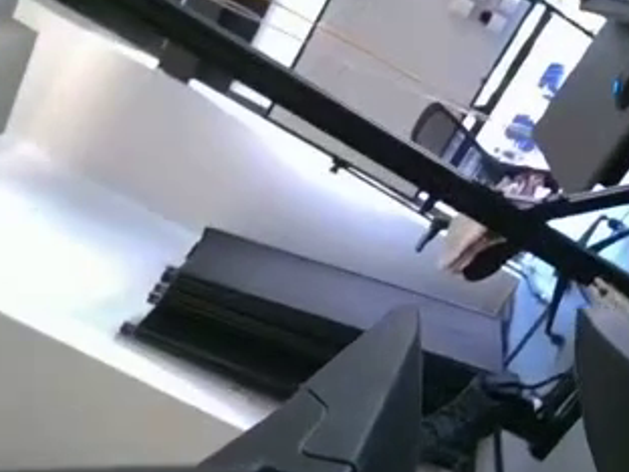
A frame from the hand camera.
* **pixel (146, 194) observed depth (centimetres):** 427
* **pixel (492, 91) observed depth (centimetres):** 348
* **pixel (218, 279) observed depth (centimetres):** 381
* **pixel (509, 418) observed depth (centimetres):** 93
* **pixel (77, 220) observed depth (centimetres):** 409
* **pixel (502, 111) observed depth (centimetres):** 347
